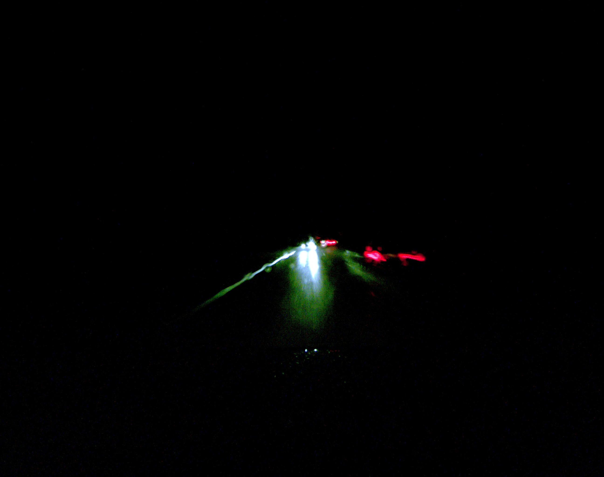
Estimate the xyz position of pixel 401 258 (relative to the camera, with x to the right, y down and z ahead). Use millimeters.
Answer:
(2915, 521, 6264)

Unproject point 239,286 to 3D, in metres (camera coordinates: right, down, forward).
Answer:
(-2.33, 1.65, 7.73)

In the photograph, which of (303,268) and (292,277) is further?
(303,268)

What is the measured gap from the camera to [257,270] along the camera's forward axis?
11386 millimetres

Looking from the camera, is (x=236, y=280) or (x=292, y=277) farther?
(x=292, y=277)

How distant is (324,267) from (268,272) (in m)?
3.27

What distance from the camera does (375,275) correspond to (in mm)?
7252

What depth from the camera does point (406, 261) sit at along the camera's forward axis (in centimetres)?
622

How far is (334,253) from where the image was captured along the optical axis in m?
24.6

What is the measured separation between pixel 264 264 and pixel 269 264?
399 millimetres

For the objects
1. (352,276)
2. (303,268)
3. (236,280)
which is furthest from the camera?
(303,268)

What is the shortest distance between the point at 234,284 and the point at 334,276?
4287 millimetres

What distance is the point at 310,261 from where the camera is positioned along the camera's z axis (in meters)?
15.9

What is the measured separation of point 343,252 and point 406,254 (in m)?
19.5

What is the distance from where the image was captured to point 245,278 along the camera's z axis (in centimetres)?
893

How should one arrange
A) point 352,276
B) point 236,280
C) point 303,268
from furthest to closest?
1. point 303,268
2. point 352,276
3. point 236,280

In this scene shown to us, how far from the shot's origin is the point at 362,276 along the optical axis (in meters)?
8.96

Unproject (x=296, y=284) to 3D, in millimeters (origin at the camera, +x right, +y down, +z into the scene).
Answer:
(-248, 1642, 8083)

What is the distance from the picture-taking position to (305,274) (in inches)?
404

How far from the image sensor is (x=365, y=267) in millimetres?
8001

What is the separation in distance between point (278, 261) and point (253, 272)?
6526mm

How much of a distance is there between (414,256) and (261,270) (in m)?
7.60
